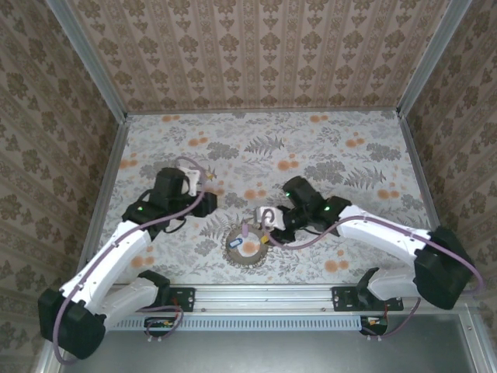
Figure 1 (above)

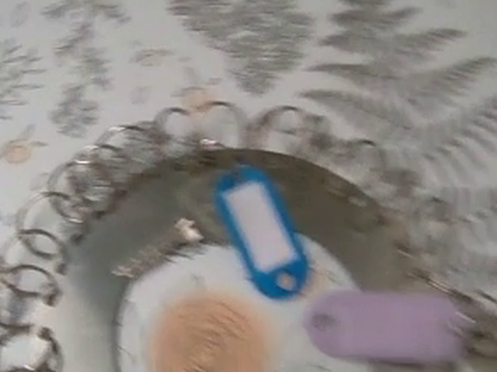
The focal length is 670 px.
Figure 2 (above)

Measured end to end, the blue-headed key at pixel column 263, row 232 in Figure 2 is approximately 51 mm.
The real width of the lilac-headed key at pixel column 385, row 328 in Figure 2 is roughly 23 mm.
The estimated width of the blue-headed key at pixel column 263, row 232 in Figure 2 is 22 mm.
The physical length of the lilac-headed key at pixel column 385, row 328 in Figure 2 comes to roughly 57 mm.
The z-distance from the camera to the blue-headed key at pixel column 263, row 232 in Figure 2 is 235 mm.
